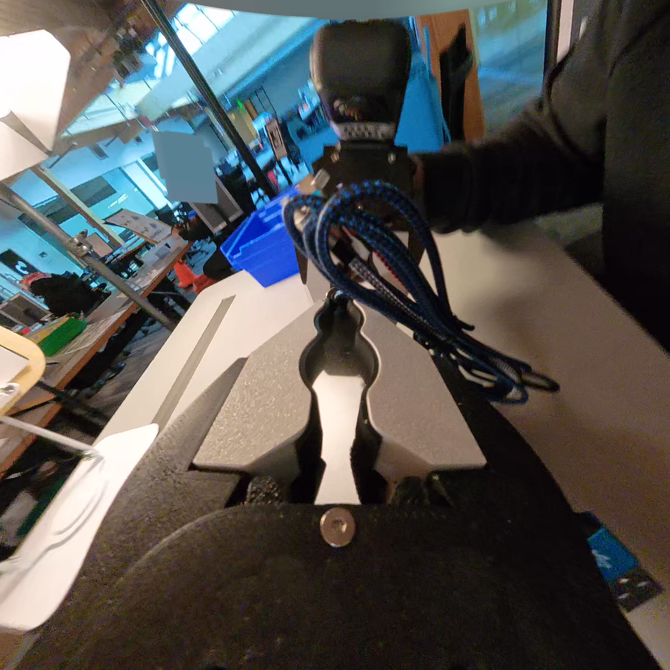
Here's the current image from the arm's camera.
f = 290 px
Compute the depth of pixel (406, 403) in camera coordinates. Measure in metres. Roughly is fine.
0.08m

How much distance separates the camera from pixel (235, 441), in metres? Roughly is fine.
0.07m

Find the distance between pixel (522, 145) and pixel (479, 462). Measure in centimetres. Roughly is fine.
36cm

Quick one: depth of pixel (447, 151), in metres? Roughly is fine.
0.30m

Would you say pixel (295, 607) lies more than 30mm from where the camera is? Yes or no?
Yes

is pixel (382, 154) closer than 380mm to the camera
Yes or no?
Yes

